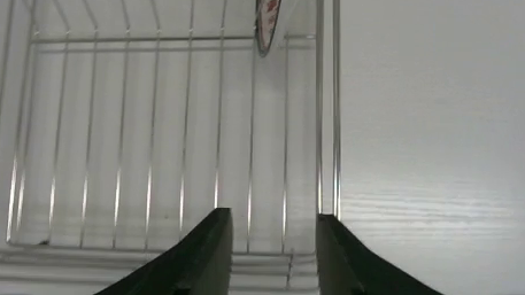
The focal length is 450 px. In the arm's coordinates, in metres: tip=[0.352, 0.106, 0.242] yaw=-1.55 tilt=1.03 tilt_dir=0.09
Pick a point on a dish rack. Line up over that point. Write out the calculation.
Dish rack: at (105, 106)
Where the gripper would land: (302, 231)
Offset right in the picture ≈ -0.191 m
Offset up in the picture ≈ 0.121 m
Picture right, in the arm's axes = (cos(yaw), sin(yaw)) = (cos(-1.55), sin(-1.55)) = (0.021, -1.000)
Picture up, in the arm's axes = (-sin(yaw), cos(yaw)) = (1.000, 0.021)
Move = offset right · picture right + offset up · picture up = -0.191 · (0.021, -1.000) + 0.121 · (1.000, 0.021) = (0.117, 0.194) m
Goal = tip + move = (0.352, 0.106) + (0.117, 0.194) = (0.469, 0.300) m
Length of the move = √(0.117² + 0.194²) = 0.227 m
Lined up before the move (within 0.02 m)? 0.227 ≥ 0.02, so no
